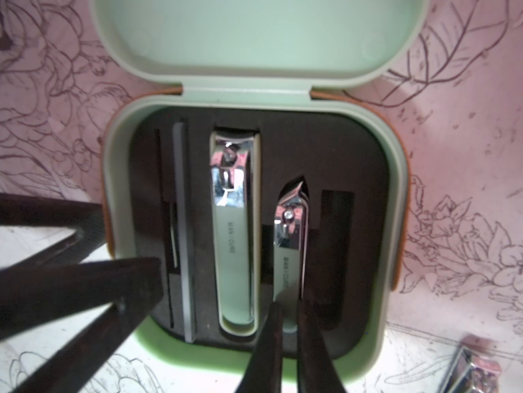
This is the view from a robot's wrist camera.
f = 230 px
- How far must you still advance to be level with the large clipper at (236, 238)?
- That'd be 0.3 inches.
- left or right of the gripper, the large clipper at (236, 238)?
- Pretty sure it's left.
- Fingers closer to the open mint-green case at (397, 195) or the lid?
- The nearer one: the open mint-green case.
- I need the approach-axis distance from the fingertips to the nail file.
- 0.4 inches ahead.
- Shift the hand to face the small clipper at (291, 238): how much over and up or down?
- The offset is 0.0 inches right and 1.2 inches up.
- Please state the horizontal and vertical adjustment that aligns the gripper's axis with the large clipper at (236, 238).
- To center the large clipper at (236, 238) on the tool axis, the gripper moves 0.8 inches left and 1.2 inches up.
